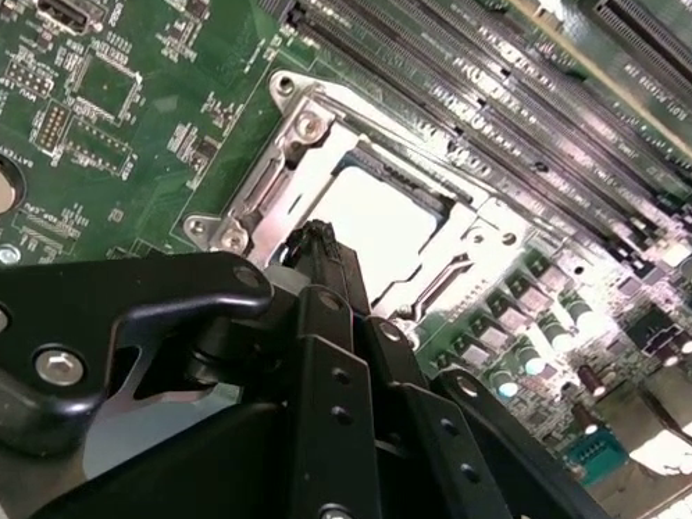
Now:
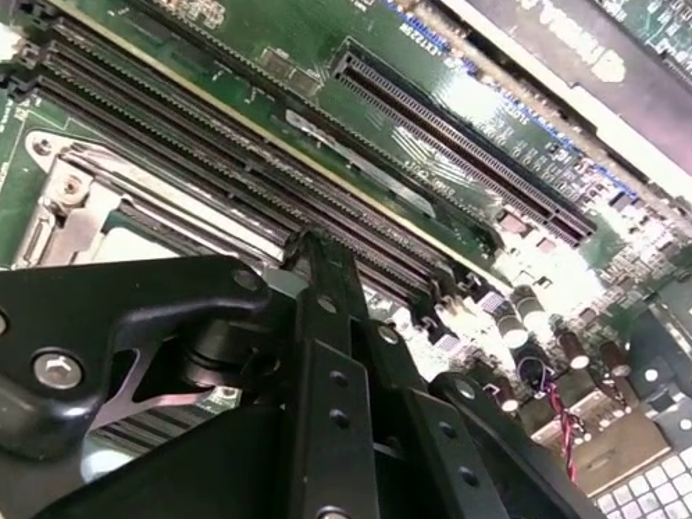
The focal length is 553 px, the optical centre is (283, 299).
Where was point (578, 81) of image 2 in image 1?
out of view
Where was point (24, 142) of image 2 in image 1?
[266, 82]
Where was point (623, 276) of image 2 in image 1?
out of view
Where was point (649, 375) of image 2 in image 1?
out of view
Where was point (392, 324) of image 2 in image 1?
[580, 268]
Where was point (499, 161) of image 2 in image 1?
out of view
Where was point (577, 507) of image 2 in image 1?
on the gripper
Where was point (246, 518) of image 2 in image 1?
on the gripper
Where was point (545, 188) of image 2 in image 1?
out of view
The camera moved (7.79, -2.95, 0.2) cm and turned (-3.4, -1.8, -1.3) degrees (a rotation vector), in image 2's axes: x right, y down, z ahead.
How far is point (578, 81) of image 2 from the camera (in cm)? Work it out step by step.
Same point in image 1: out of view, so can't triangulate
Depth by eye ≈ 7.8 cm
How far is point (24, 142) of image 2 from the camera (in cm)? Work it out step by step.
Same point in image 1: (266, 82)
Lens distortion: small
With the camera's turn undone = (266, 82) rotated by (3.4, 1.8, 1.3) degrees = (289, 43)
Parallax in x = 289 - 24 = 265 px
Pixels from centre = 289 - 283 = 6 px
Depth = (focal length · move right - pixels from centre · move ahead) / parallax = (553 · 7.79 - 6 · 0.2) / 265 = (4307.87 - 1.2) / 265 = 4306.67 / 265 = 16.3 cm
